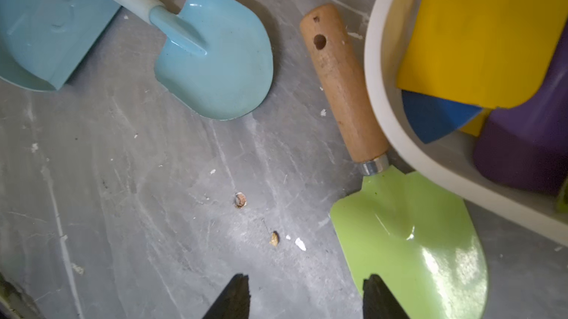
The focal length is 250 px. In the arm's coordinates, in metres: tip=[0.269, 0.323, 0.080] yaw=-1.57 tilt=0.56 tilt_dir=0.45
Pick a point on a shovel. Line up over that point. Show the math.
Shovel: pixel (213, 65)
Going straight down, the gripper lands at: (331, 231)
Error right in the image ≈ -0.085 m
Error up in the image ≈ 0.107 m
Image right, in the arm's axes = (cos(yaw), sin(yaw)) = (cos(-1.57), sin(-1.57)) = (0.001, -1.000)
Image up, in the arm's axes = (-sin(yaw), cos(yaw)) = (1.000, 0.001)
Move = error right × image right + error up × image up = -0.085 × (0.001, -1.000) + 0.107 × (1.000, 0.001) = (0.107, 0.085) m
Target = tip + move = (0.269, 0.323) + (0.107, 0.085) = (0.376, 0.408) m
Distance to move = √(0.107² + 0.085²) = 0.137 m
Already lined up (within 0.02 m)? 0.137 ≥ 0.02, so no
